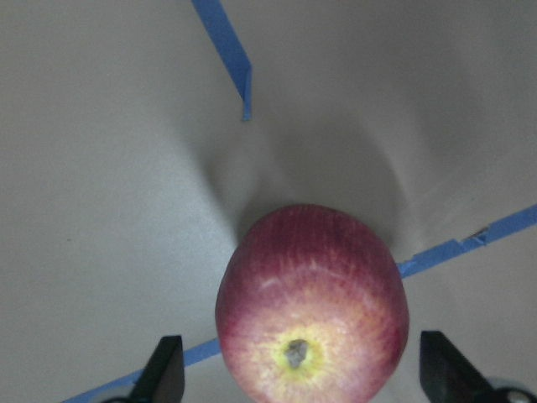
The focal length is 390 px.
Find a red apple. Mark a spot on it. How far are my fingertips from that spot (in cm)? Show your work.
Where the fingertips would meet: at (298, 342), depth ≈ 16.0 cm
Red apple: at (312, 311), depth ≈ 12.6 cm
Ahead = object depth - fingertip depth = 12.6 - 16.0 = -3.4 cm
Right of the fingertips ≈ 0.2 cm
Down from the fingertips ≈ -2.2 cm
Distance = √(ahead² + right² + down²) = √((-3.4)² + 0.2² + (-2.2)²) = 4.1 cm
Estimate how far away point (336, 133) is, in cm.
16.8
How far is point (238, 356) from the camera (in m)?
0.135
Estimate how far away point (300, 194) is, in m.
0.178
